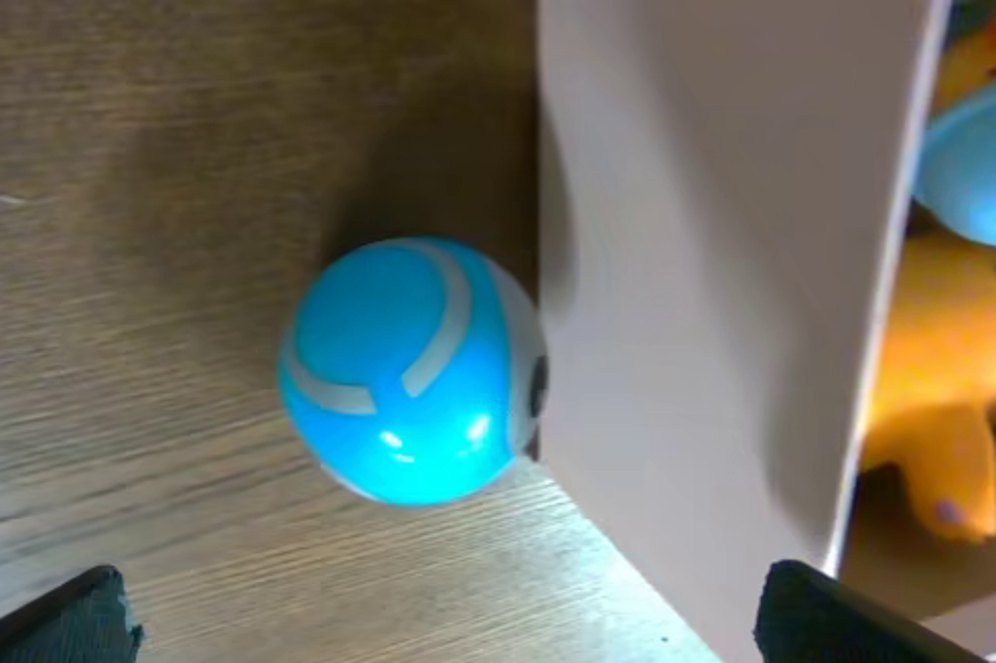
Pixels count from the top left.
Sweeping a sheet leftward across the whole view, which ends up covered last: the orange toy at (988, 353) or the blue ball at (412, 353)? The blue ball.
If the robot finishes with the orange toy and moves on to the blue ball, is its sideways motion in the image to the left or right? Left.
